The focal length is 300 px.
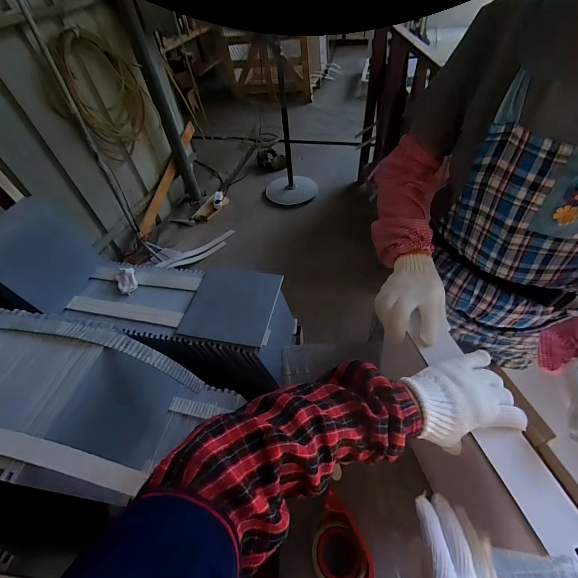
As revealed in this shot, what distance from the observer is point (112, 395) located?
0.661m

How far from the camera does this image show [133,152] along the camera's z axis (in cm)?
171.4

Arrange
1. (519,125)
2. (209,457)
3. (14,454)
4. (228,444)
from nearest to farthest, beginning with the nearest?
(209,457), (228,444), (519,125), (14,454)

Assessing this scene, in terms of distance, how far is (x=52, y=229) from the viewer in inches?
46.62

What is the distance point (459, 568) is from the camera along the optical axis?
29.9 centimetres

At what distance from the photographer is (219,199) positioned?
85.90 inches

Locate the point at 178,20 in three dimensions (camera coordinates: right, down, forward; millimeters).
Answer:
(-613, -1490, 1656)

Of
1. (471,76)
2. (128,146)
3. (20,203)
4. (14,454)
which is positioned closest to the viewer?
(471,76)

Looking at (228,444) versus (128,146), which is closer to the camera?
(228,444)

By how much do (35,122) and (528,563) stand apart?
202.6 centimetres

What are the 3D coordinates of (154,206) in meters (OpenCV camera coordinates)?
(-0.877, -0.535, 1.941)

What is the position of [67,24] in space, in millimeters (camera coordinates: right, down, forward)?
(-957, -1146, 1289)

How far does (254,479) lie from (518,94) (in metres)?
0.554

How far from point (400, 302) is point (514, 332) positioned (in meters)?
0.341

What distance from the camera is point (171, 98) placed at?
188.2cm

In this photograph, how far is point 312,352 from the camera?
78.4cm

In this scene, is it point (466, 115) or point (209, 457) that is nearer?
point (209, 457)

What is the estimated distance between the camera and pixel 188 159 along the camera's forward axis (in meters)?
2.097

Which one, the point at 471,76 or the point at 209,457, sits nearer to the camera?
the point at 209,457

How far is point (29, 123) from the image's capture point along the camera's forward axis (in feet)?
4.055

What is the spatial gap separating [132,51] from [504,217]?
6.469ft

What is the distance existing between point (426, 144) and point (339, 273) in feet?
3.742

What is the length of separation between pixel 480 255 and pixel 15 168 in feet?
5.345
